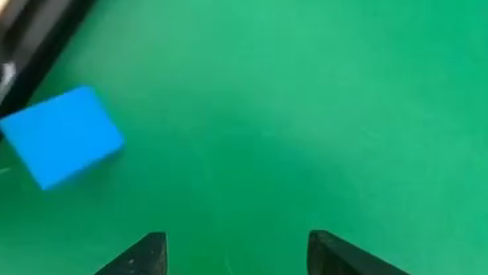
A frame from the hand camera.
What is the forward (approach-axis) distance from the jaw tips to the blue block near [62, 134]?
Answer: Around 5.4 cm to go.
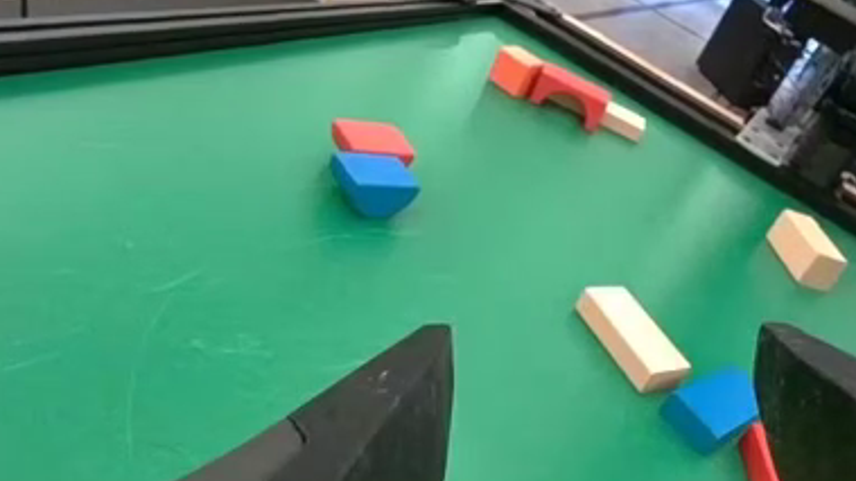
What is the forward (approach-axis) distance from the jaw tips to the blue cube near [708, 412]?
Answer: Around 19.5 cm to go.
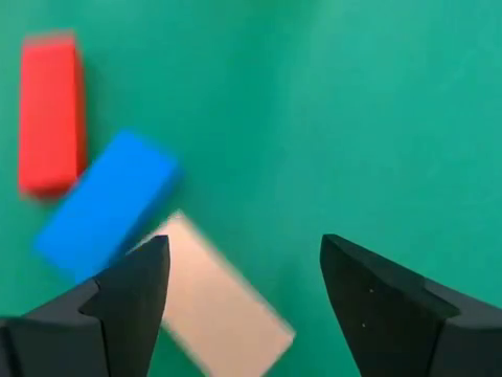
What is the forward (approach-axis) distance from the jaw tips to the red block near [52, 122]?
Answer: Around 5.0 cm to go.
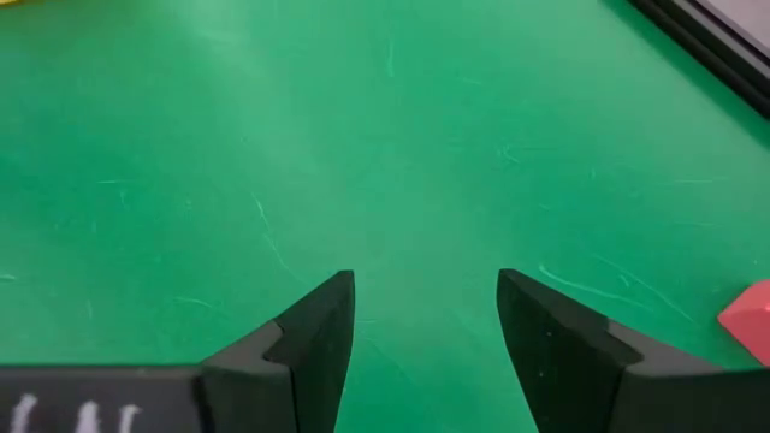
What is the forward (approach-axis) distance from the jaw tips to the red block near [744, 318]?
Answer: Around 5.8 cm to go.
